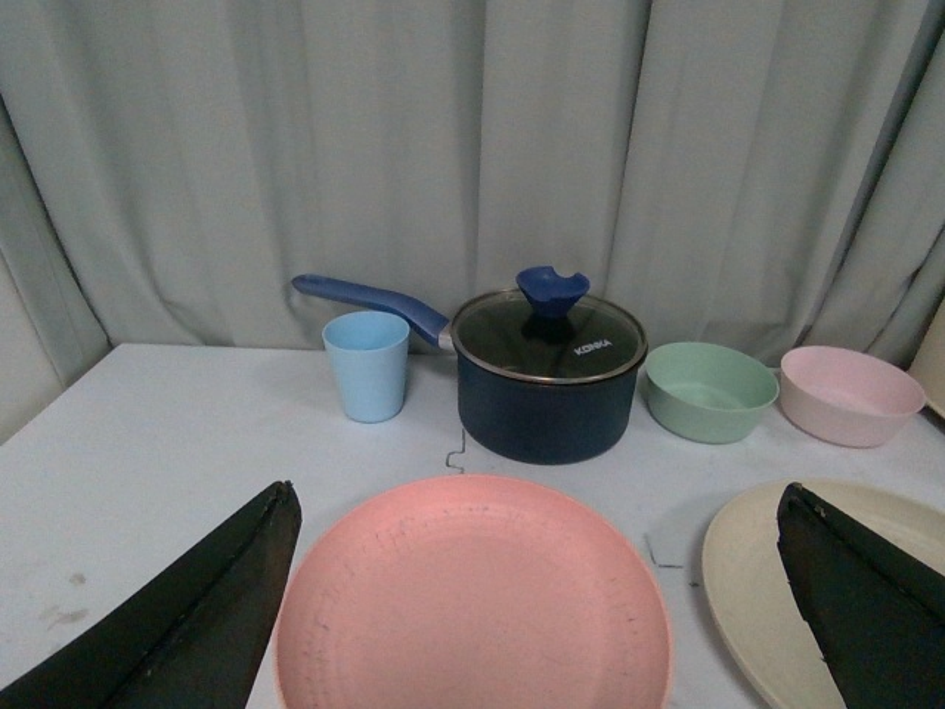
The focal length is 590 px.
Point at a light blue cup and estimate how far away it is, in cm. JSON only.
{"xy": [375, 384], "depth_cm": 52.2}
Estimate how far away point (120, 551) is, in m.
0.421
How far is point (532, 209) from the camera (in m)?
0.537
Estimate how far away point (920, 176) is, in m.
0.499
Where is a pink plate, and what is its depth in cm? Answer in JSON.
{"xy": [470, 591], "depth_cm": 38.9}
